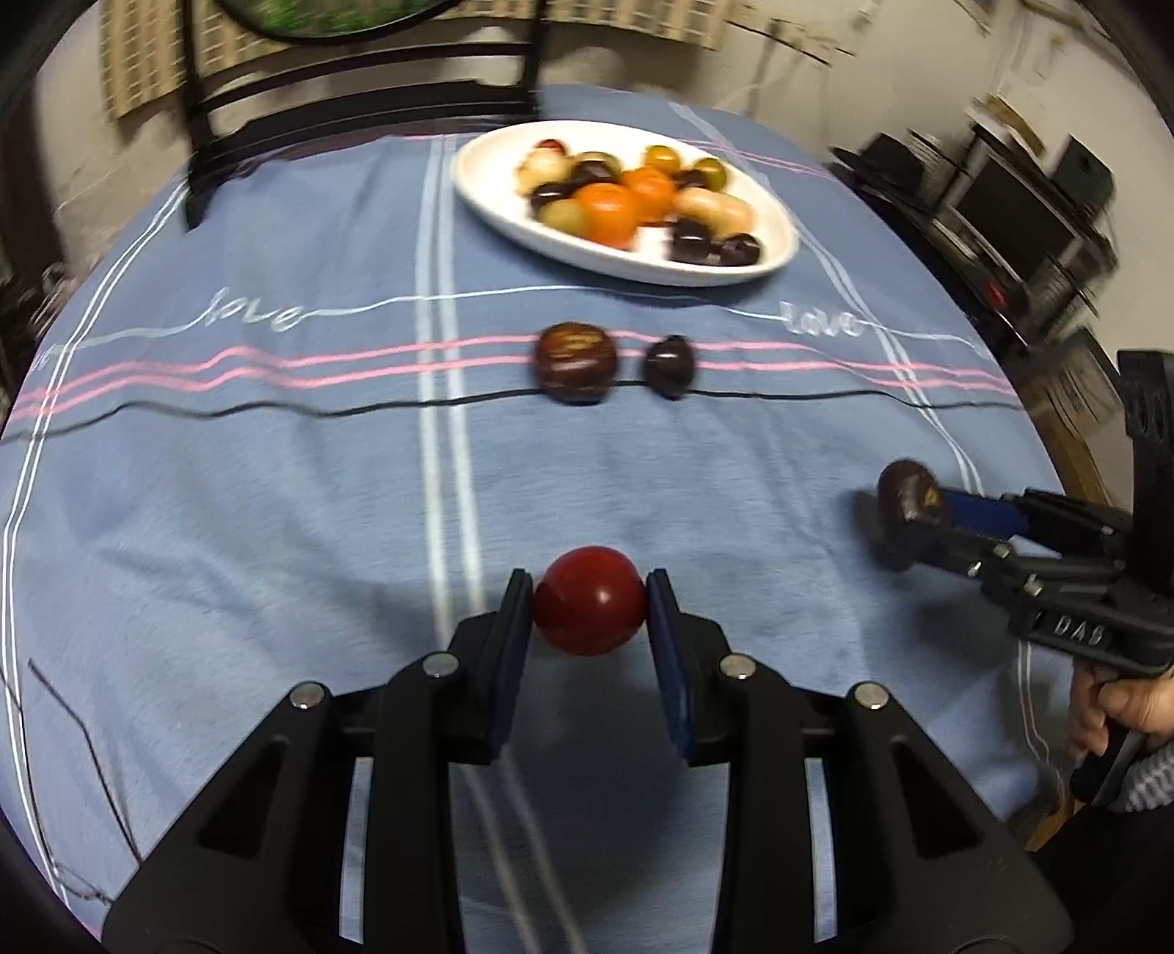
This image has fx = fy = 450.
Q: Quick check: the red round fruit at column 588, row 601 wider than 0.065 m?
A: nope
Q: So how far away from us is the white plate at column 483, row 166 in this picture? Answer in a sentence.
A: The camera is 0.278 m from the white plate at column 483, row 166.
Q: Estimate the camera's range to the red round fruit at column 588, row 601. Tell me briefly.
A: Depth: 0.111 m.
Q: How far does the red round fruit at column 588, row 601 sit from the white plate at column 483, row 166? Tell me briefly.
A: Straight line: 0.318 m.
